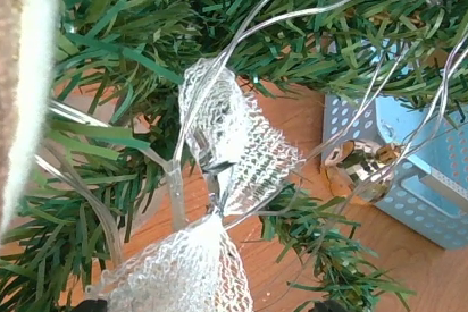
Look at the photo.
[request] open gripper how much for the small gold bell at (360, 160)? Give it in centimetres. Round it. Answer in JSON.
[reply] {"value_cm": 4}
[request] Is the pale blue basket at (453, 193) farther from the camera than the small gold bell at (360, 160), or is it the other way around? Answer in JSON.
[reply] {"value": "pale blue basket"}
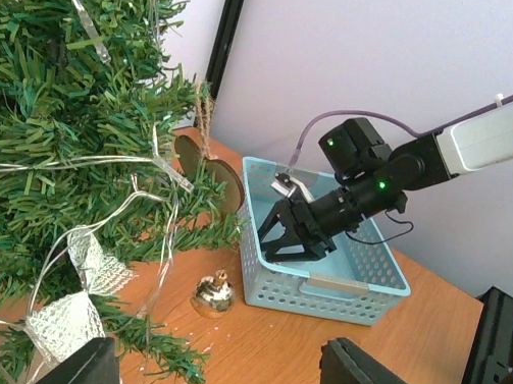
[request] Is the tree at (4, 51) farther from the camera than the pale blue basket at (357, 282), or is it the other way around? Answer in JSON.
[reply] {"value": "pale blue basket"}
